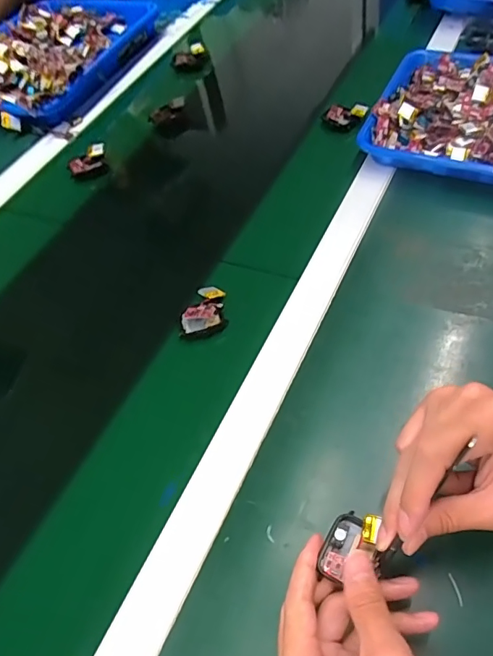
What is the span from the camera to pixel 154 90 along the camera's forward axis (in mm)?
1069

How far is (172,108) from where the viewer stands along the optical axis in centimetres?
74.2

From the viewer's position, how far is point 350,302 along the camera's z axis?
455 millimetres

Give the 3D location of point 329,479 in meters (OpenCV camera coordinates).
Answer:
(0.067, 0.124, 0.340)

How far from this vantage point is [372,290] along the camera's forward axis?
46.2 cm

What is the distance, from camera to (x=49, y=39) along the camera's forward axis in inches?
36.63

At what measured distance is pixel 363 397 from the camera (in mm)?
380

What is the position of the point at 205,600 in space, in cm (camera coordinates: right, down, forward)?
(-2.8, 19.3, 29.4)

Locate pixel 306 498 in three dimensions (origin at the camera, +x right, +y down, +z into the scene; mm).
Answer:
(49, 137, 334)

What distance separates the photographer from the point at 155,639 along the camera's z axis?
28.8 centimetres

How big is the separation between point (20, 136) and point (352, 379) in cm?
61.0

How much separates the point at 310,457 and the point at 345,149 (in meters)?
0.489

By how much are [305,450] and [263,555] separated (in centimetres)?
8.9

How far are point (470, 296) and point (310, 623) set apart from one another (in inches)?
13.40

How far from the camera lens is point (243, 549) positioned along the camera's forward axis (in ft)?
1.024

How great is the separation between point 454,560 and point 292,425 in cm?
16.4

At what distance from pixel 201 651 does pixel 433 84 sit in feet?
2.249

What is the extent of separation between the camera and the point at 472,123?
0.555 metres
